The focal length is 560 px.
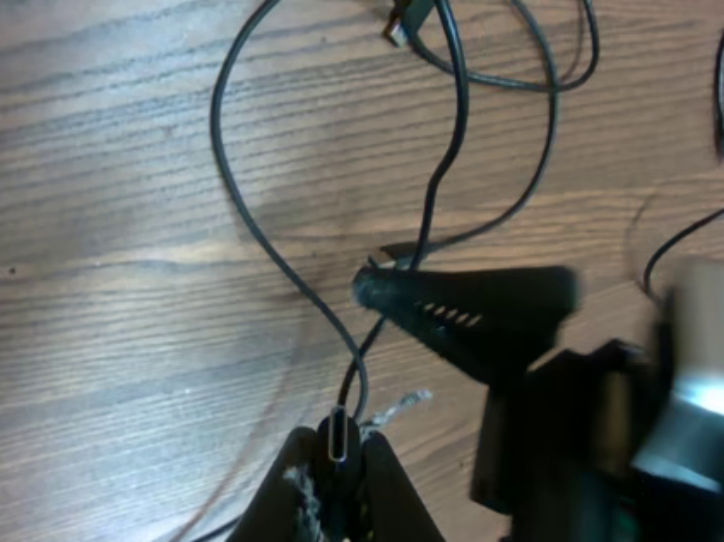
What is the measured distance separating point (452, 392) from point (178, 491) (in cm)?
19.5

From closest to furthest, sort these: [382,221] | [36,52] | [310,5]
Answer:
[36,52]
[310,5]
[382,221]

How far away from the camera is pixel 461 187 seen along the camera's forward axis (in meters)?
0.362

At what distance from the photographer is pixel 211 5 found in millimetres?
264

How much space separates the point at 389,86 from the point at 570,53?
0.143m

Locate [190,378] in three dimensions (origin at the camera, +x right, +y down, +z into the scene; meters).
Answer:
(-0.096, 0.060, 0.309)

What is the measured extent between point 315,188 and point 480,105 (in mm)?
122

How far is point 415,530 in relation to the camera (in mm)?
61

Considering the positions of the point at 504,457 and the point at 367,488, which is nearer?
the point at 367,488

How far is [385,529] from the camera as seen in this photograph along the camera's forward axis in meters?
0.062

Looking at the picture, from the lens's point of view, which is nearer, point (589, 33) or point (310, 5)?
point (310, 5)

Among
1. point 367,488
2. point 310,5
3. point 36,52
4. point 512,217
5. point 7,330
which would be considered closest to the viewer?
point 367,488

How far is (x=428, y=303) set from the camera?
21.4 cm

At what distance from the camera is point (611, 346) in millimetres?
198

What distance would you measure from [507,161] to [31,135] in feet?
0.913

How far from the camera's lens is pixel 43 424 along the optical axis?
279mm

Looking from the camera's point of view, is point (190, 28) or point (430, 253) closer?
point (190, 28)

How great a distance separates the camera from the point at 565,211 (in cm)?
41.1

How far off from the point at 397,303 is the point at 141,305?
147mm

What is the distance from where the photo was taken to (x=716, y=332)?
12.1cm

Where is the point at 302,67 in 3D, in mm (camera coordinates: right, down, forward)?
(-32, -108, 292)

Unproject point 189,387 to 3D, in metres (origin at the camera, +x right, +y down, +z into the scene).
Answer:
(-0.097, 0.065, 0.310)

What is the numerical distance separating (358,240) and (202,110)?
117mm
